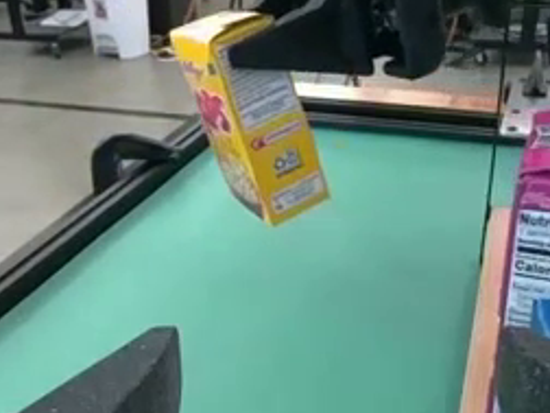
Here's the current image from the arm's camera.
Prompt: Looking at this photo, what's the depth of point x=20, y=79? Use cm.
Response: 322.2cm

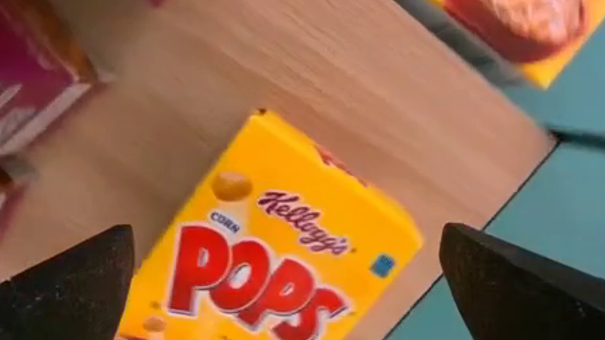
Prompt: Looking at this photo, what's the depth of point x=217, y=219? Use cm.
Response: 13.6cm

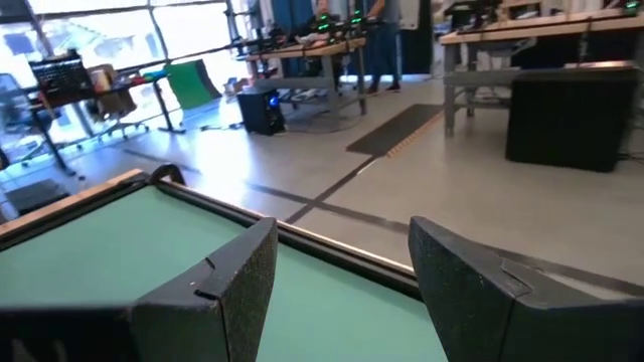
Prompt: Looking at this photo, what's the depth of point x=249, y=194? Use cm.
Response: 231.0cm

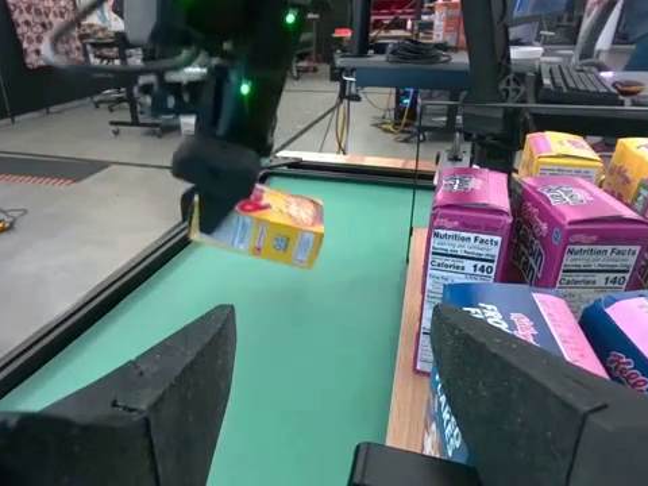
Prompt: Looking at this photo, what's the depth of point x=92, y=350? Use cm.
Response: 37.7cm

